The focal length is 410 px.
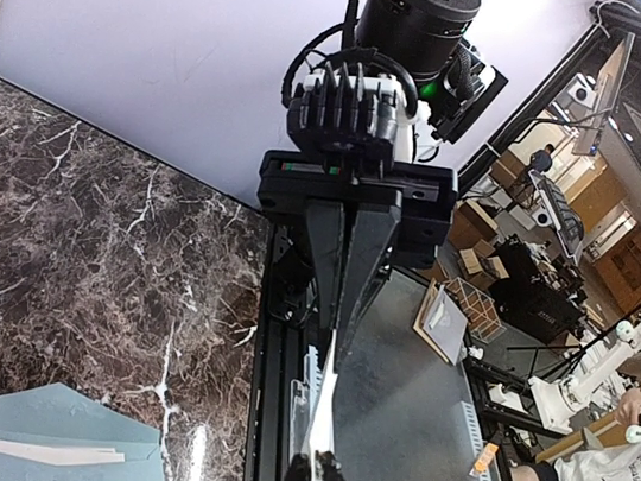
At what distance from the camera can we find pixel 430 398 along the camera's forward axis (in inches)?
27.29

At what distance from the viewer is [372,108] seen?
12.1 centimetres

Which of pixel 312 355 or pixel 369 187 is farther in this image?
pixel 312 355

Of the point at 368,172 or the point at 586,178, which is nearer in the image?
the point at 368,172

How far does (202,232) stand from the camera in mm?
634

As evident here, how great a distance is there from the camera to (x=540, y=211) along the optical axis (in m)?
0.797

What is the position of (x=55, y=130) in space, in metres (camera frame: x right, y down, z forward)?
(-0.446, -0.191, 0.571)

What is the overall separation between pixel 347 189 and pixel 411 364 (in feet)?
2.012

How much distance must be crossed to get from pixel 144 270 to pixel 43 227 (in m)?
0.151

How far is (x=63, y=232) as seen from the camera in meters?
0.463

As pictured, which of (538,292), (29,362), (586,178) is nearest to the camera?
(29,362)

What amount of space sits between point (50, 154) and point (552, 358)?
4.254 metres

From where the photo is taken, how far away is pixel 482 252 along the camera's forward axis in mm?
3621

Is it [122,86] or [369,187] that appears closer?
[369,187]

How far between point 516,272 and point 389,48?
11.972ft

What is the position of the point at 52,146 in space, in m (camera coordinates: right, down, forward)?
(-0.426, -0.154, 0.543)

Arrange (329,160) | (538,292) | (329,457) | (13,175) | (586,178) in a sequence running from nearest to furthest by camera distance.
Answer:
(329,457) < (329,160) < (13,175) < (538,292) < (586,178)

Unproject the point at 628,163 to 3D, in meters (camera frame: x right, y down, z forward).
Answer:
(4.661, -1.192, 4.881)

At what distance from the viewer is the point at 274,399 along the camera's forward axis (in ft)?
1.631

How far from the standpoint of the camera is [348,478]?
471 mm

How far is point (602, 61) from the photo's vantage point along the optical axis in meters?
0.620

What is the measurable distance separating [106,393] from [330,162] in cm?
34.8

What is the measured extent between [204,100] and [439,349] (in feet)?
2.226
